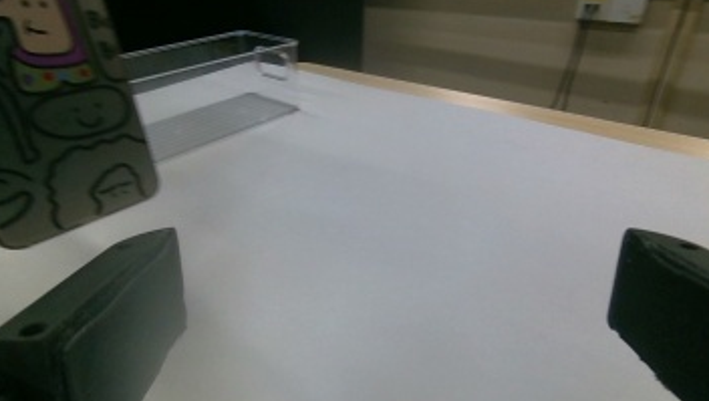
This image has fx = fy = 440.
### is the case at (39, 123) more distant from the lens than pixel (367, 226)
No

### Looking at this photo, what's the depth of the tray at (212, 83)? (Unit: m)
0.396

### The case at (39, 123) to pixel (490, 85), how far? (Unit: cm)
157.3

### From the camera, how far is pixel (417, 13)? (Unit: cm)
162.0

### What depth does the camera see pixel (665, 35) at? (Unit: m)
1.227

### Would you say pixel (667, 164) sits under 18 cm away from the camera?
No

